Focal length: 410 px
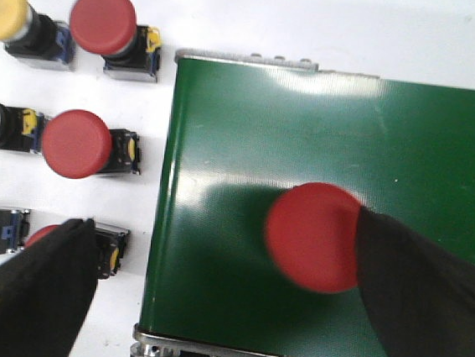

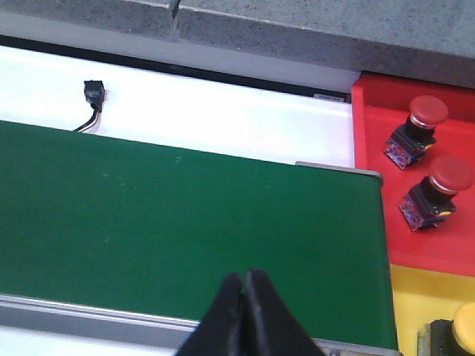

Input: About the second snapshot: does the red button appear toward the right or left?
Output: Right.
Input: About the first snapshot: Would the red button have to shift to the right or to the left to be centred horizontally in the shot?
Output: Right.
